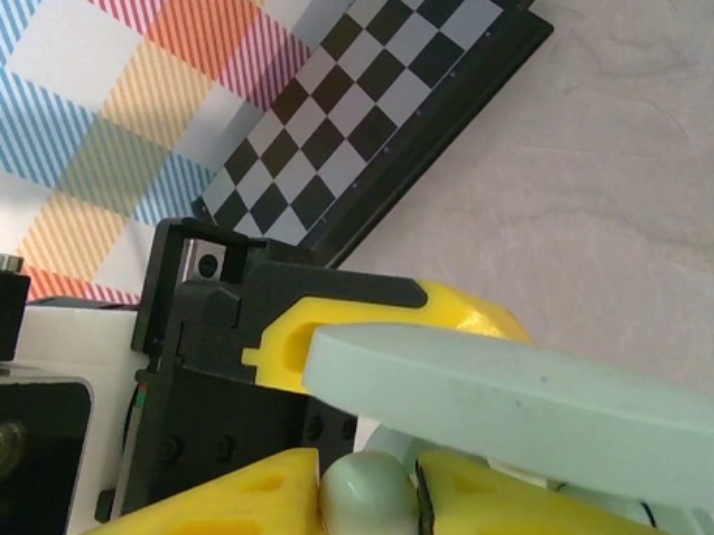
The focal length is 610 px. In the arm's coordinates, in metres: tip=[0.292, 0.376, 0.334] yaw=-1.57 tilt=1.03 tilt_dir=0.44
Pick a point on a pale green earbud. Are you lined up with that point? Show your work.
Pale green earbud: pixel (371, 515)
Going straight down, the gripper lands at: (369, 483)
Offset right in the picture: about 0.007 m
Offset up in the picture: about -0.005 m
Picture right, in the arm's axes = (cos(yaw), sin(yaw)) = (cos(-1.57), sin(-1.57)) = (0.001, -1.000)
Picture up, in the arm's axes = (-sin(yaw), cos(yaw)) = (1.000, 0.001)
Move = offset right * picture right + offset up * picture up = 0.007 * (0.001, -1.000) + (-0.005) * (1.000, 0.001) = (-0.005, -0.007) m
Goal = tip + move = (0.292, 0.376) + (-0.005, -0.007) = (0.287, 0.369) m
Distance to move = sqrt((-0.005)^2 + (-0.007)^2) = 0.009 m
Lined up (within 0.02 m)? 0.009 < 0.02, so yes
